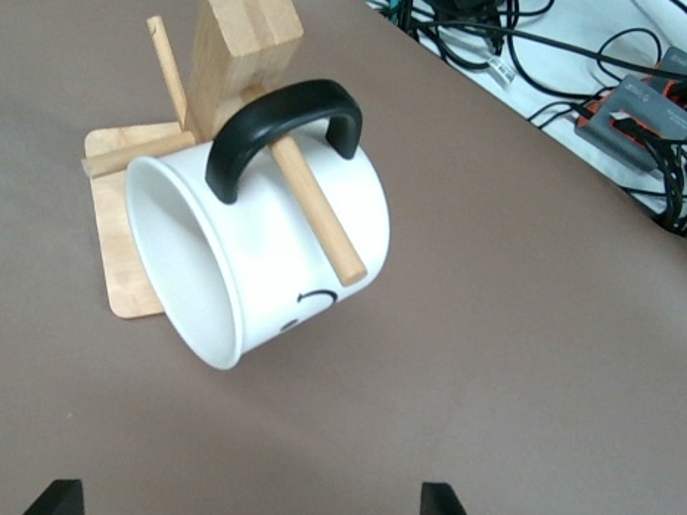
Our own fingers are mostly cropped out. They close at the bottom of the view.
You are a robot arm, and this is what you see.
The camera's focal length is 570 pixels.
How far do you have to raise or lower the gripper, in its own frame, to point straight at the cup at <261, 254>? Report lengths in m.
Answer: 0.073 m up.
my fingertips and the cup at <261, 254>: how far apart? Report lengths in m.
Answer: Roughly 0.093 m.
